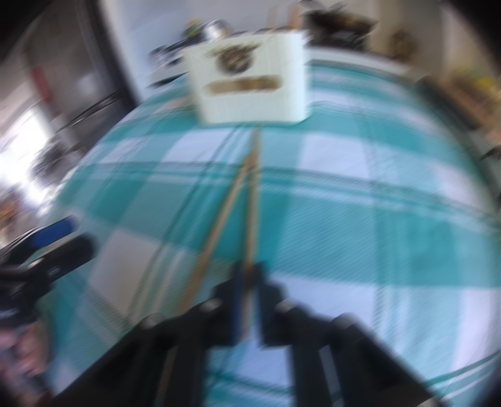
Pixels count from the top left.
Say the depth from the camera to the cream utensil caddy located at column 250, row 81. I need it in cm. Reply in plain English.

Roughly 18.9 cm.

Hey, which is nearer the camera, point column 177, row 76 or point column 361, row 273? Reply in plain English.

Point column 361, row 273 is closest.

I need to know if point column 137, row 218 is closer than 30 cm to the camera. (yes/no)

yes

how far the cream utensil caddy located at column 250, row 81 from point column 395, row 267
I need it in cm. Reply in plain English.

It's about 23.9 cm.

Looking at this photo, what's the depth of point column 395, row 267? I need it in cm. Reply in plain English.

About 10.7 cm.

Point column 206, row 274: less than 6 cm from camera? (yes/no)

no

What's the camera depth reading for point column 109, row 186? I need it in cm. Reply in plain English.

Its depth is about 22.5 cm.

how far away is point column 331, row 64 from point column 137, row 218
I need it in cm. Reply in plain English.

Estimated: 66.9 cm.

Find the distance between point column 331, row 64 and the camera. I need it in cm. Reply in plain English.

About 42.9 cm.

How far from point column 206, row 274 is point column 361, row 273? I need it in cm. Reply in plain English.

Approximately 11.0 cm.

